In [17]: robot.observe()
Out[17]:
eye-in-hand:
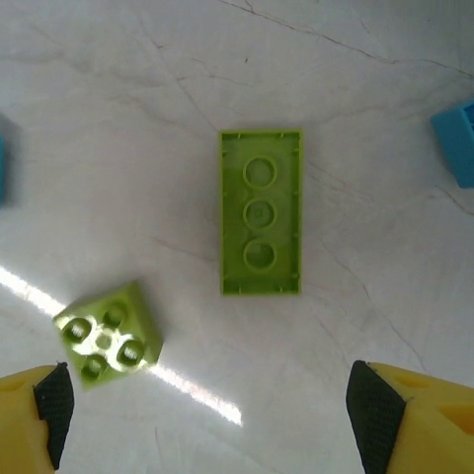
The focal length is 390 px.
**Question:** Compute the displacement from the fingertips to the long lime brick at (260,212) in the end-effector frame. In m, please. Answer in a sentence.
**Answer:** The gripper-frame move from the fingertips to the long lime brick at (260,212) is 0.020 m to the right, 0.015 m up and 0.072 m forward.

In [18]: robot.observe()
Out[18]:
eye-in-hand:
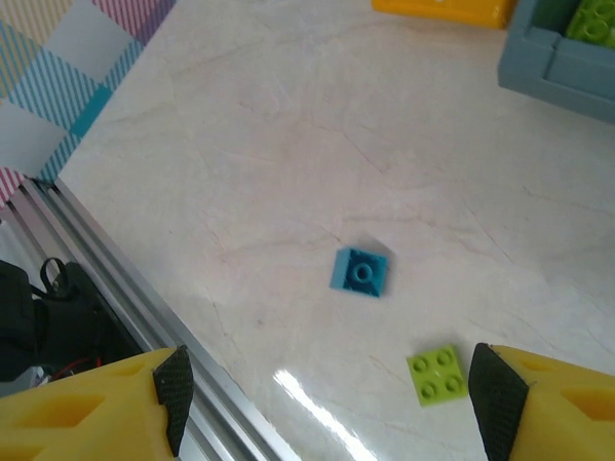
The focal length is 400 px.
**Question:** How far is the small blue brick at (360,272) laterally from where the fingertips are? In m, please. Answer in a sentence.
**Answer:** Seen from the wrist camera, the small blue brick at (360,272) is offset from the fingertips by 0.026 m to the right.

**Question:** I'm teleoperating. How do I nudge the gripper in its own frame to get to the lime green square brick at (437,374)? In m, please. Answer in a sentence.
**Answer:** Expressed in the hand's own frame, the displacement to the lime green square brick at (437,374) is 0.071 m to the right, 0.132 m down and 0.118 m forward.

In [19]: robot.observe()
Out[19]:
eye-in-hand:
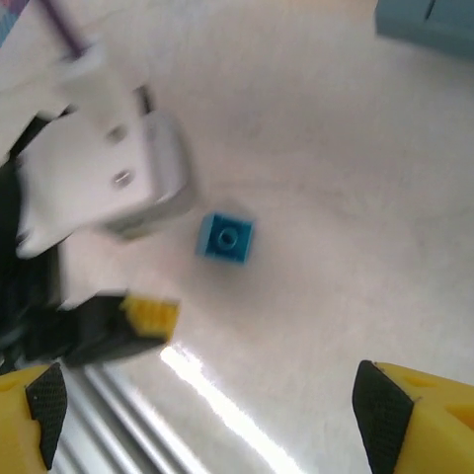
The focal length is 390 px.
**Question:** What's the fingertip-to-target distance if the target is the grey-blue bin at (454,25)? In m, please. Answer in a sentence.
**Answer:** The straight-line distance between the gripper tips and the grey-blue bin at (454,25) is 0.240 m.

